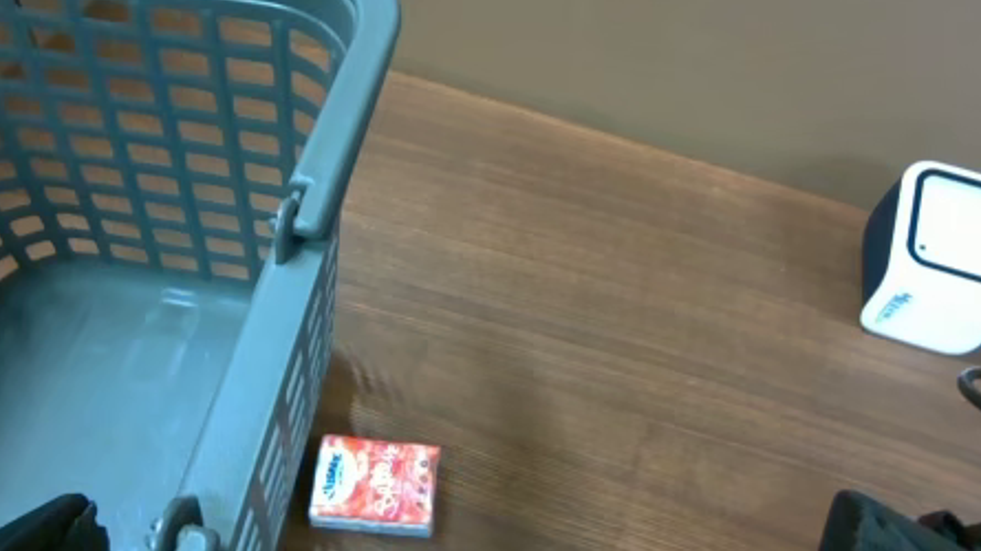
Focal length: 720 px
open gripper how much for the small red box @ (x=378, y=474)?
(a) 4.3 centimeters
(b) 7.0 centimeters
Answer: b
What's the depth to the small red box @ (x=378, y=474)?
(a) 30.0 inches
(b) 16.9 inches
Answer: b
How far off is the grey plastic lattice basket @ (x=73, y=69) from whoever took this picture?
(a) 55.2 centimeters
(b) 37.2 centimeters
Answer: b
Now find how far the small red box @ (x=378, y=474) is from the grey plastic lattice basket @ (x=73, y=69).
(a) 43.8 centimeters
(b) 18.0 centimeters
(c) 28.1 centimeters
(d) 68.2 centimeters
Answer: c
